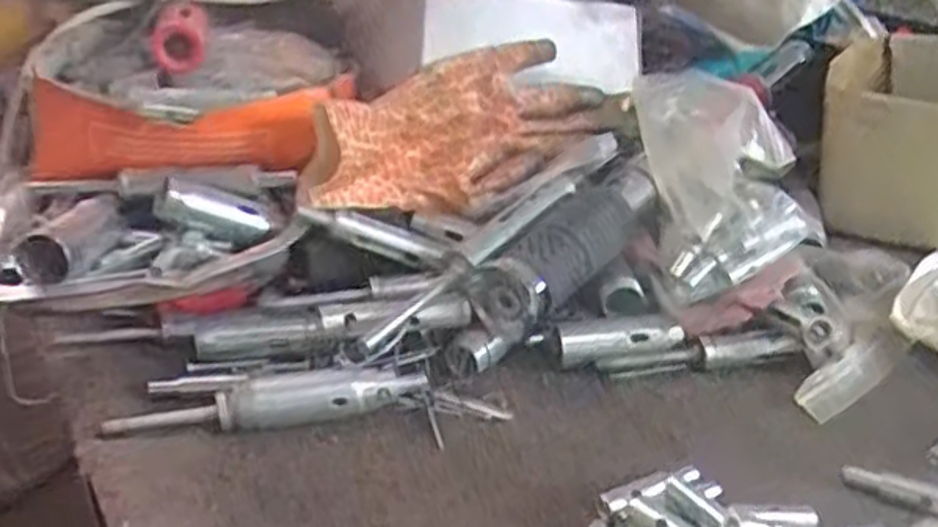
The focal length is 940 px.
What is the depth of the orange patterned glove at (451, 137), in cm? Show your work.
Edges: (298, 201), (602, 93)
Real size ≈ 19.5 cm
Size in the image = √((602 − 298)² + (201 − 93)²) = 323 px
Depth = focal length × real size / size in the image = 940 × 19.5 / 323 = 56.7 cm
